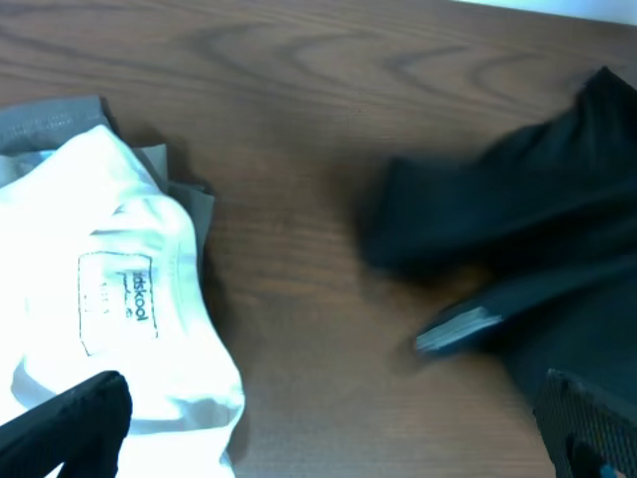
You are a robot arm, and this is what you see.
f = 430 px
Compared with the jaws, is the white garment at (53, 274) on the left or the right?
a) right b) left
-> b)
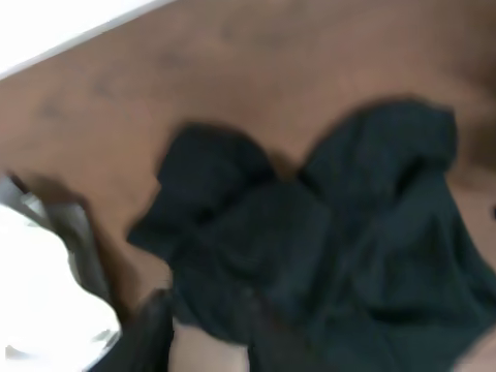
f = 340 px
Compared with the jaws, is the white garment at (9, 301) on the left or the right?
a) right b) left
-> b)
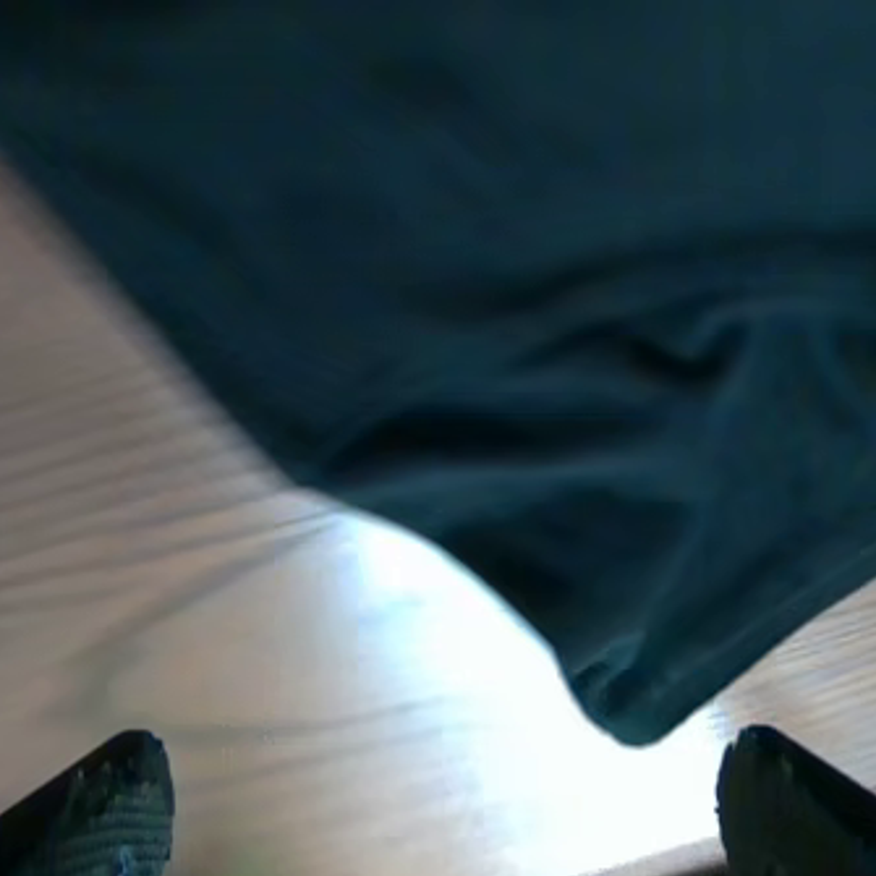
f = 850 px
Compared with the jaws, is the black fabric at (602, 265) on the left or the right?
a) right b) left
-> a)
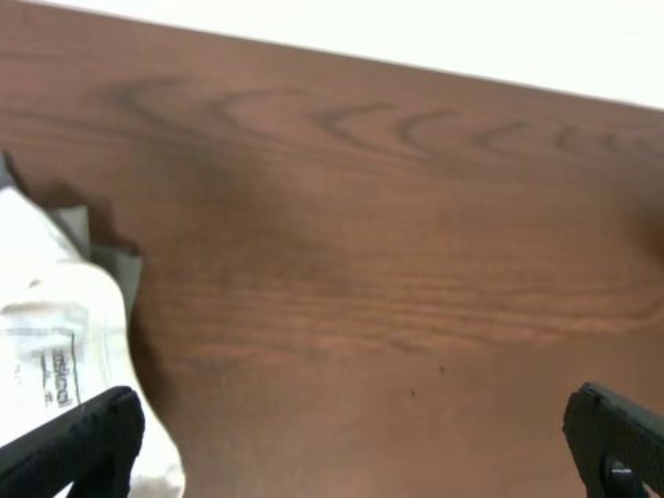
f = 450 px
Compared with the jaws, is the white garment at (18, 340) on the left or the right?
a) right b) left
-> b)
